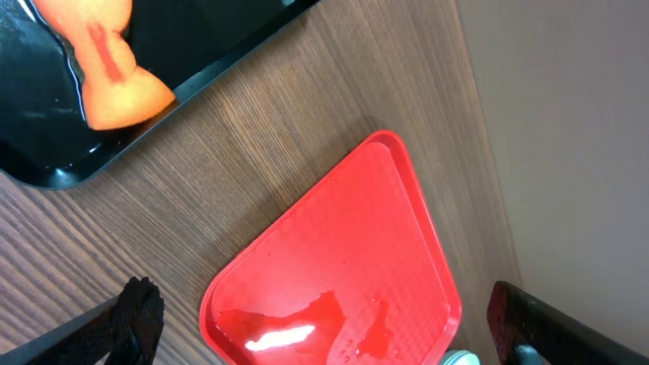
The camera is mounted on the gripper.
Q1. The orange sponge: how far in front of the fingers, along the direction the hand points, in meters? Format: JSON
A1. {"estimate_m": 0.135}

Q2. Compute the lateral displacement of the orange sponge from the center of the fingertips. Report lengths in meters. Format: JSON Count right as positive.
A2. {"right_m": -0.122}

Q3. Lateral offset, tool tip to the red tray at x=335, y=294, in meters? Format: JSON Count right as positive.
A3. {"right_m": 0.012}

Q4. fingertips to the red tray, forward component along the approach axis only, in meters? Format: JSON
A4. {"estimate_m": 0.219}

